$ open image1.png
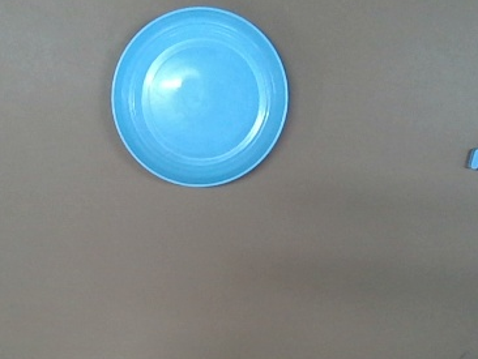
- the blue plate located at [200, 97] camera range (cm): 59
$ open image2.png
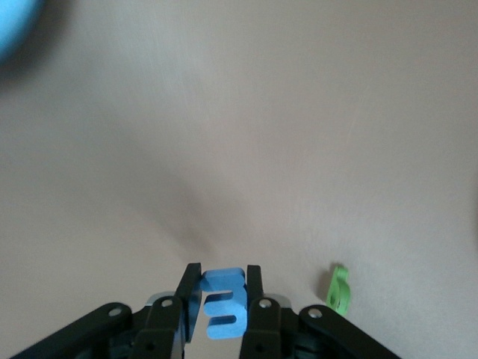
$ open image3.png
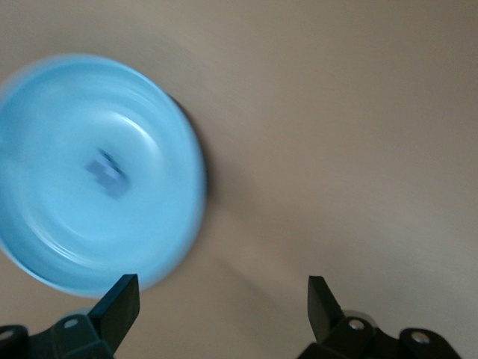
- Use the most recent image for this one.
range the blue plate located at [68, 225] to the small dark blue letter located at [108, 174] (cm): 6
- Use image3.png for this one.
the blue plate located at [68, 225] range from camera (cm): 26
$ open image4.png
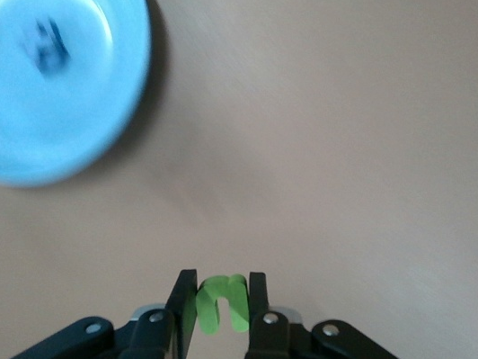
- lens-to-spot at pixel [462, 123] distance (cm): 23
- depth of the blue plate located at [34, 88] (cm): 27
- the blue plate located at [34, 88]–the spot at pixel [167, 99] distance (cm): 11
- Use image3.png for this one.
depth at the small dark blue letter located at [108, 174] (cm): 25
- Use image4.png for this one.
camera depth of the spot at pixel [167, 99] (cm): 26
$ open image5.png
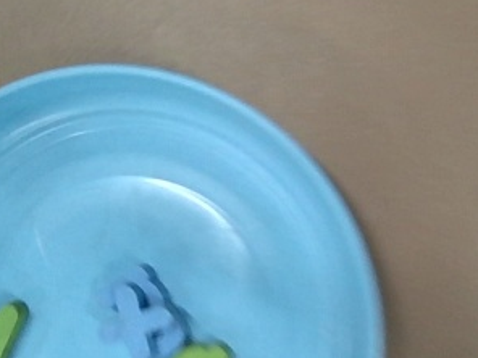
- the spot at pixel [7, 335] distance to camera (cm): 26
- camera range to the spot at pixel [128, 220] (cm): 25
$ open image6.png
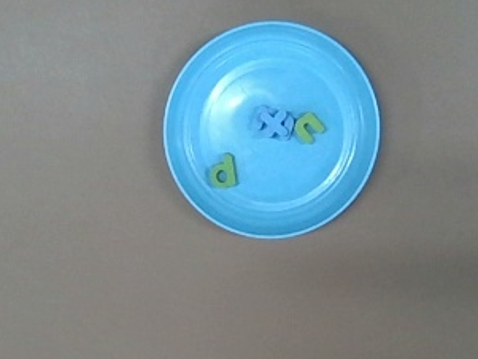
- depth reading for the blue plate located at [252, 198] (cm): 60
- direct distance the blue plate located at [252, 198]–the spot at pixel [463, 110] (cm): 21
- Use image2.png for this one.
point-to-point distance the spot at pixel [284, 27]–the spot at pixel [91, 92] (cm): 15
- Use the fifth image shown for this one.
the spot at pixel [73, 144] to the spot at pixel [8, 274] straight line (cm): 6
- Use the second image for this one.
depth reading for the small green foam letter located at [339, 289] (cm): 21
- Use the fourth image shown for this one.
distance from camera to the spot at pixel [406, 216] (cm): 24
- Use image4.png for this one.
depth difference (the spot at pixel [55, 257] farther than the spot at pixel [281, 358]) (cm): 18
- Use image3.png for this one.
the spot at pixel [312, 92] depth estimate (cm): 24
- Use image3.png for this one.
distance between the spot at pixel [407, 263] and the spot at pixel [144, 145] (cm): 25
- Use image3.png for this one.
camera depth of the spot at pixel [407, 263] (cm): 24
